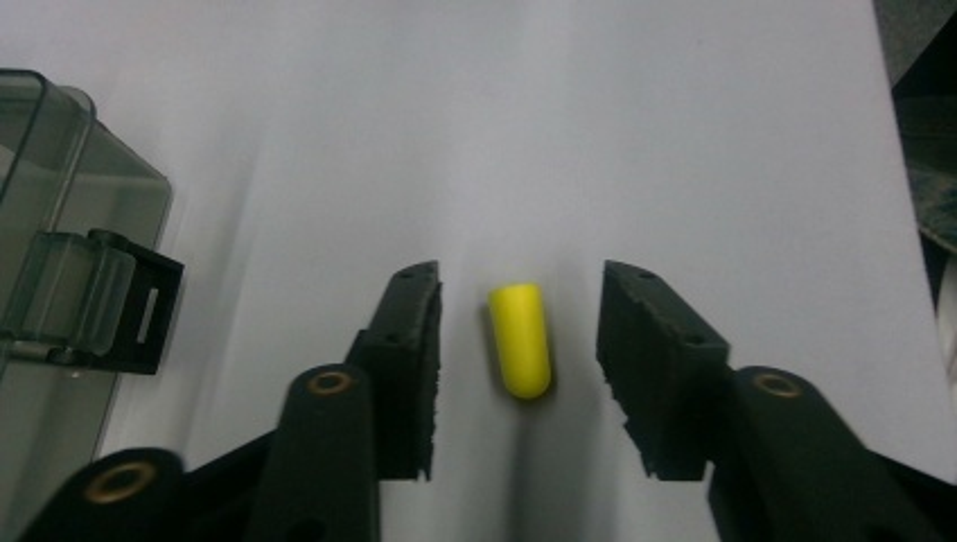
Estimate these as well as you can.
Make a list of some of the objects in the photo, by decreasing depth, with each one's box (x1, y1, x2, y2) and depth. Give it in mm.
- yellow cylinder: [488, 285, 551, 400], 109 mm
- clear plastic box: [0, 70, 172, 542], 94 mm

